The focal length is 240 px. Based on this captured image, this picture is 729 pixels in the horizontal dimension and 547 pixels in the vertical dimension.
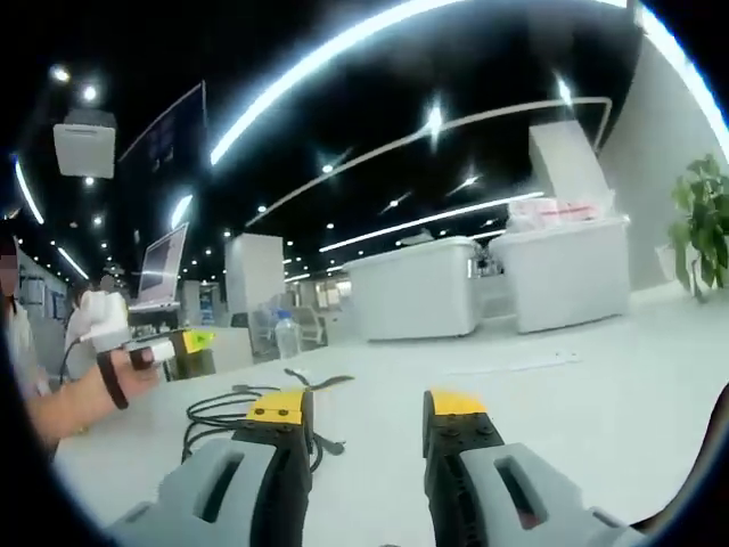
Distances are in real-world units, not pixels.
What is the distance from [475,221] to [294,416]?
207.98 inches

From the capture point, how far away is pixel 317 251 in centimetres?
539.6

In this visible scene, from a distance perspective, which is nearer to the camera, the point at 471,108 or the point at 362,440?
the point at 362,440

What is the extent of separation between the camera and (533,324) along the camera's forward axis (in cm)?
48.8

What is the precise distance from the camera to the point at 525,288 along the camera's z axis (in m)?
0.491

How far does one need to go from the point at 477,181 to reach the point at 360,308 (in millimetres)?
4057

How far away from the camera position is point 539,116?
2.028 m

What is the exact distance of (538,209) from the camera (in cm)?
49.3

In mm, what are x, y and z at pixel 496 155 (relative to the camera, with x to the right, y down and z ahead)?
(1891, -1859, 3106)

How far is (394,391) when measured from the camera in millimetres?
334

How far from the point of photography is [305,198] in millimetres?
4240

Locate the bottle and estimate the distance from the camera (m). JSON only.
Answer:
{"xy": [287, 335], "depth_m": 0.495}

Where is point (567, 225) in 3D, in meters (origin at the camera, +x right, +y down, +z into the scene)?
(0.448, -0.114, 0.420)

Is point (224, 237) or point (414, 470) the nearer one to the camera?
point (414, 470)

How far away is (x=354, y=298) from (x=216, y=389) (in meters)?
0.529

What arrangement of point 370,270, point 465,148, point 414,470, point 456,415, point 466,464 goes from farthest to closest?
point 465,148 → point 370,270 → point 414,470 → point 456,415 → point 466,464

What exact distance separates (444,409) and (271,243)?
5.531 meters

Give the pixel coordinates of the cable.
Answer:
(219, 402)

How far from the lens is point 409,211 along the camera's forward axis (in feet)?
15.969
